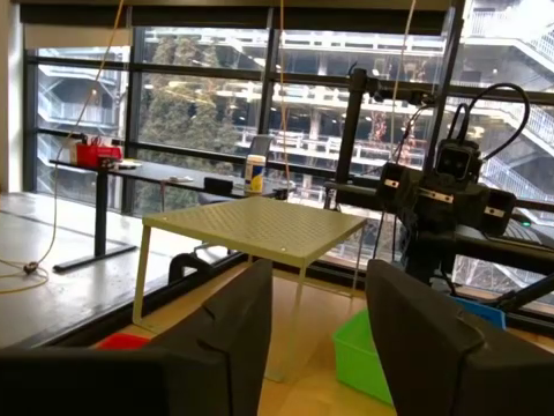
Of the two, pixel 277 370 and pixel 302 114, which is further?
pixel 302 114

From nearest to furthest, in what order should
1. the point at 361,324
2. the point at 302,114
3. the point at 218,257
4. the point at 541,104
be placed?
the point at 361,324, the point at 218,257, the point at 541,104, the point at 302,114

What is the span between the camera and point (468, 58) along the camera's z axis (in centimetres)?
263.7

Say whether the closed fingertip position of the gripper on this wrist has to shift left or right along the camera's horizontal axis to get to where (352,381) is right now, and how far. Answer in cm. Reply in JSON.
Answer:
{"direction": "right", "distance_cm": 7.5}

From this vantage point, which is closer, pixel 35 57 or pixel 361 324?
pixel 361 324

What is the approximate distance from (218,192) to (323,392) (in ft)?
5.733

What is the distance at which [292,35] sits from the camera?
10.326ft

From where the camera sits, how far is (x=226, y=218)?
1.740 ft

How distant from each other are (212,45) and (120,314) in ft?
10.887

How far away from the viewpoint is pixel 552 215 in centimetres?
250.6

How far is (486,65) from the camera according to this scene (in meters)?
2.593

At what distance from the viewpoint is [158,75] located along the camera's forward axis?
3609mm

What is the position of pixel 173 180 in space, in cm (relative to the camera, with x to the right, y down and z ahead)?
(-58.2, -15.3, 212.3)

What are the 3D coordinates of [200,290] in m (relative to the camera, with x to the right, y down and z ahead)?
(-0.132, 0.142, 0.644)

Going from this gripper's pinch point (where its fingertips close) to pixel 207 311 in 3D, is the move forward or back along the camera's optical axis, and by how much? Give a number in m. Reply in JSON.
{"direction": "back", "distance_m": 0.037}

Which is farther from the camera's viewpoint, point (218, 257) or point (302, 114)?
point (302, 114)

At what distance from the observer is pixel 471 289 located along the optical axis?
30.64 inches

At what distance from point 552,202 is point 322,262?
2.452m

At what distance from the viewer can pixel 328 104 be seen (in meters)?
3.047

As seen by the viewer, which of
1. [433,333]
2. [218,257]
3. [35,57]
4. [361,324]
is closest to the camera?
[433,333]

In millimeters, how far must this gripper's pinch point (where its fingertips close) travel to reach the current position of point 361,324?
425

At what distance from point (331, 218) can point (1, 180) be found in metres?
4.634

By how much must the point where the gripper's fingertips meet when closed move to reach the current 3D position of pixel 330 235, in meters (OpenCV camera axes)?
(0.062, 0.017, 0.408)

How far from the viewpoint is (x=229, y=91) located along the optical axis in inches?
132.62

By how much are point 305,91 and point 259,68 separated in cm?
47.6

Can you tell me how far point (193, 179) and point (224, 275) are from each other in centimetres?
158.2

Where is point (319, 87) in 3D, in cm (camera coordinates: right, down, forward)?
(34.7, -99.1, 307.4)
